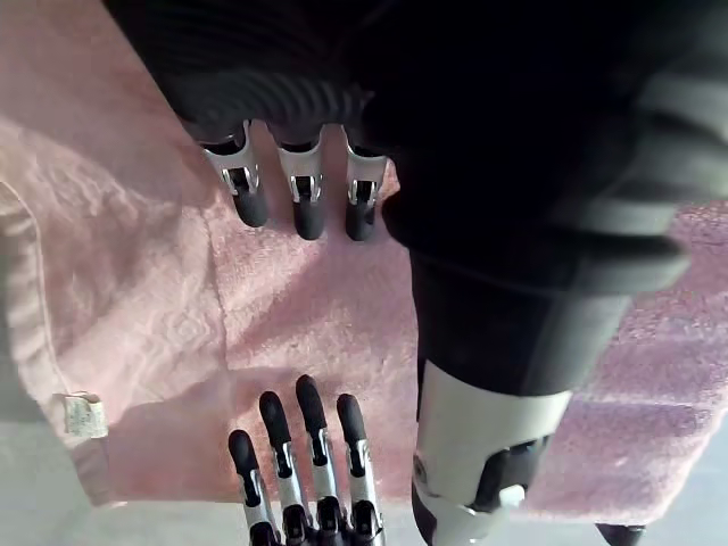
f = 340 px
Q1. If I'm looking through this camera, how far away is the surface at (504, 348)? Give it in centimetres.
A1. ~4.5 centimetres.

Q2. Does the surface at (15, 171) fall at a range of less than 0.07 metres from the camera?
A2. No.

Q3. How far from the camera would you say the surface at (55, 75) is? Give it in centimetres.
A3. ~10.2 centimetres.

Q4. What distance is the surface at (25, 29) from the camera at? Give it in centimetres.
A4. ~9.2 centimetres.

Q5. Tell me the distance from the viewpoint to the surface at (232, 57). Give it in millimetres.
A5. ~69 millimetres.

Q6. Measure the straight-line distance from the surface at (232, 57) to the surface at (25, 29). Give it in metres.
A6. ~0.075 metres.

